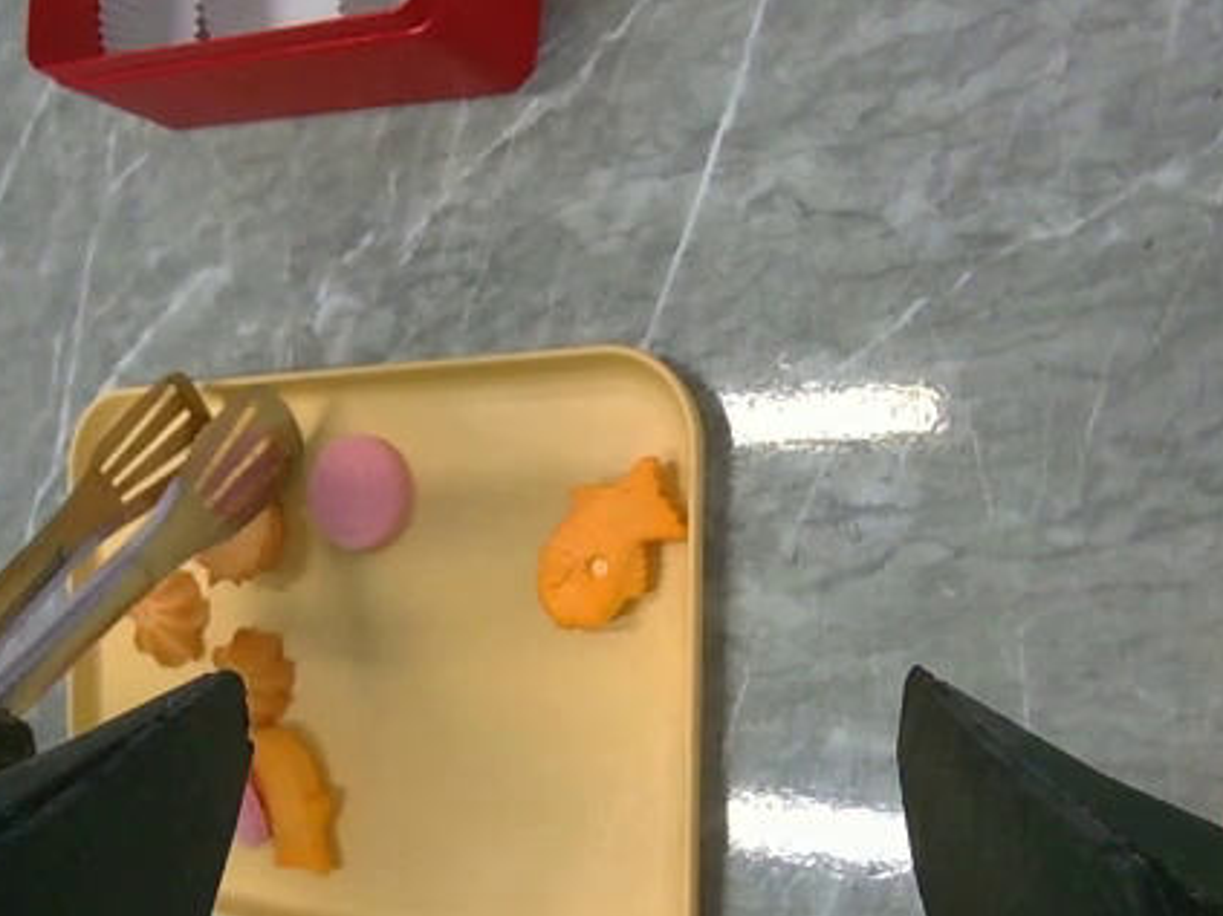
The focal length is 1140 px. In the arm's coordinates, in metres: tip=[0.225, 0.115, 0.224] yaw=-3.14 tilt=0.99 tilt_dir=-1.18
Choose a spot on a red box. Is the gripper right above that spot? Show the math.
Red box: at (464, 33)
Going straight down, the gripper lands at: (957, 632)
Gap right in the image: about -0.146 m
Gap up in the image: about 0.194 m
Image right, in the arm's axes = (cos(yaw), sin(yaw)) = (cos(-3.14), sin(-3.14)) = (-1.000, -0.002)
Image up, in the arm's axes = (-sin(yaw), cos(yaw)) = (0.002, -1.000)
Move = gap right * image right + gap up * image up = -0.146 * (-1.000, -0.002) + 0.194 * (0.002, -1.000) = (0.146, -0.194) m
Goal = tip + move = (0.225, 0.115) + (0.146, -0.194) = (0.371, -0.079) m
Distance to move = sqrt(0.146^2 + (-0.194)^2) = 0.243 m
Lined up (within 0.02 m)? 0.243 >= 0.02, so no
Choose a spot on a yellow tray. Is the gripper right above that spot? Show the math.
Yellow tray: at (510, 755)
Going straight down, the gripper lands at: (957, 632)
Gap right in the image: about -0.155 m
Gap up in the image: about -0.048 m
Image right, in the arm's axes = (cos(yaw), sin(yaw)) = (cos(-3.14), sin(-3.14)) = (-1.000, -0.002)
Image up, in the arm's axes = (-sin(yaw), cos(yaw)) = (0.002, -1.000)
Move = gap right * image right + gap up * image up = -0.155 * (-1.000, -0.002) + (-0.048) * (0.002, -1.000) = (0.155, 0.048) m
Goal = tip + move = (0.225, 0.115) + (0.155, 0.048) = (0.380, 0.163) m
Distance to move = sqrt(0.155^2 + 0.048^2) = 0.162 m
Lined up (within 0.02 m)? 0.162 >= 0.02, so no
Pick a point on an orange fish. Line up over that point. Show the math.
Orange fish: at (594, 562)
Going straight down, the gripper lands at: (957, 632)
Gap right in the image: about -0.112 m
Gap up in the image: about 0.021 m
Image right, in the arm's axes = (cos(yaw), sin(yaw)) = (cos(-3.14), sin(-3.14)) = (-1.000, -0.002)
Image up, in the arm's axes = (-sin(yaw), cos(yaw)) = (0.002, -1.000)
Move = gap right * image right + gap up * image up = -0.112 * (-1.000, -0.002) + 0.021 * (0.002, -1.000) = (0.112, -0.021) m
Goal = tip + move = (0.225, 0.115) + (0.112, -0.021) = (0.337, 0.094) m
Distance to move = sqrt(0.112^2 + (-0.021)^2) = 0.114 m
Already lined up (within 0.02 m)? 0.114 >= 0.02, so no
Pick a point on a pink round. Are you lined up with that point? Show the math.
Pink round: at (362, 475)
Going straight down, the gripper lands at: (957, 632)
Gap right in the image: about -0.217 m
Gap up in the image: about 0.054 m
Image right, in the arm's axes = (cos(yaw), sin(yaw)) = (cos(-3.14), sin(-3.14)) = (-1.000, -0.002)
Image up, in the arm's axes = (-sin(yaw), cos(yaw)) = (0.002, -1.000)
Move = gap right * image right + gap up * image up = -0.217 * (-1.000, -0.002) + 0.054 * (0.002, -1.000) = (0.217, -0.054) m
Goal = tip + move = (0.225, 0.115) + (0.217, -0.054) = (0.442, 0.061) m
Distance to move = sqrt(0.217^2 + (-0.054)^2) = 0.224 m
Lined up (within 0.02 m)? 0.224 >= 0.02, so no
